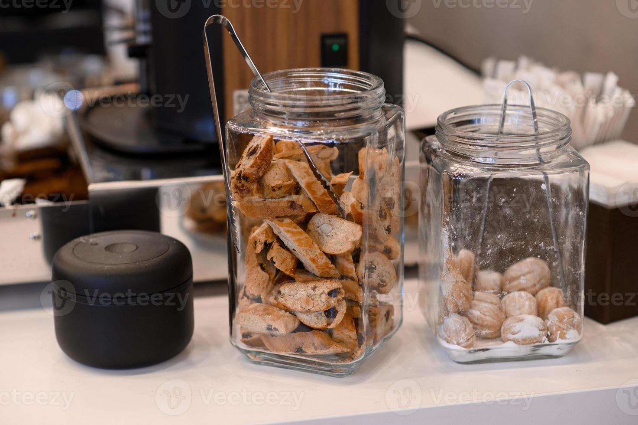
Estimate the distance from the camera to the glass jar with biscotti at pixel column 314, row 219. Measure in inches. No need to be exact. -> about 36 inches
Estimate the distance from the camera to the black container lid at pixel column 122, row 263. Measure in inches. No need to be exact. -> about 37 inches
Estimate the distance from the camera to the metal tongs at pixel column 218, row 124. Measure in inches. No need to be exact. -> about 37 inches
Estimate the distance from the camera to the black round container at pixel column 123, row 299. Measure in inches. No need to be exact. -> about 36 inches
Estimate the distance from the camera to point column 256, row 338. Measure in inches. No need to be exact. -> about 37 inches
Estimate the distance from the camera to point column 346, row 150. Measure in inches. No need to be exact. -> about 36 inches
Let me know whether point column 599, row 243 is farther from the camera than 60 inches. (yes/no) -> no
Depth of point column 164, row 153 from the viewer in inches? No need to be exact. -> about 45 inches
